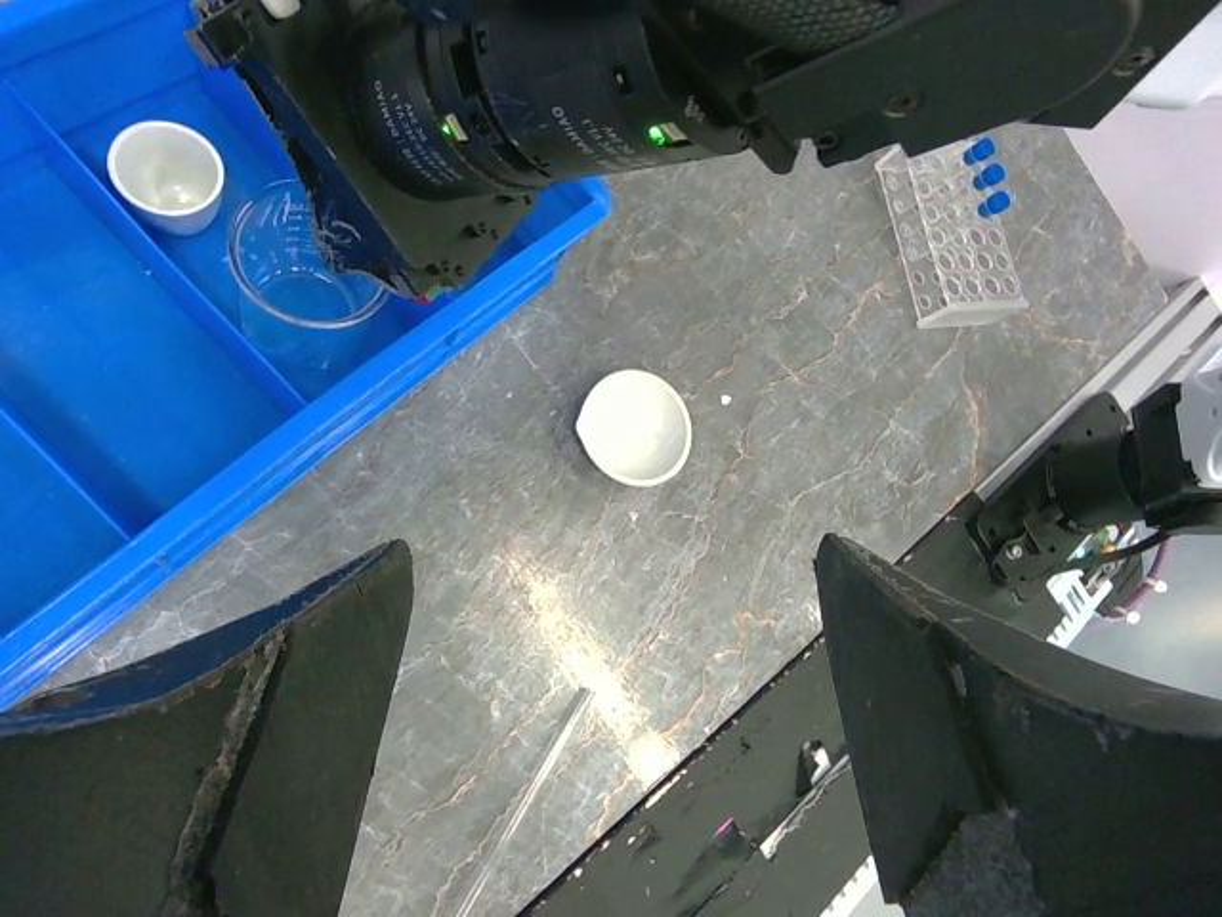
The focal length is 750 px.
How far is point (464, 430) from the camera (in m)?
0.40
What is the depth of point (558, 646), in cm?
39.2
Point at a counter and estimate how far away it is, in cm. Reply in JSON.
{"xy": [800, 419], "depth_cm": 48.3}
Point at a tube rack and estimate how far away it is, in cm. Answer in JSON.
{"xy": [946, 249], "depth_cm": 53.2}
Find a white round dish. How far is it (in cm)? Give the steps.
Location: (634, 425)
Edges: (593, 386), (678, 471)
Size in pixels = √((678 − 593)² + (471 − 386)²) = 120 px
Real size ≈ 6.6 cm
Depth = focal length × real size / size in pixels = 750 × 6.6 / 120 = 41.2 cm
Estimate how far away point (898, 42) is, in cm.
11.8
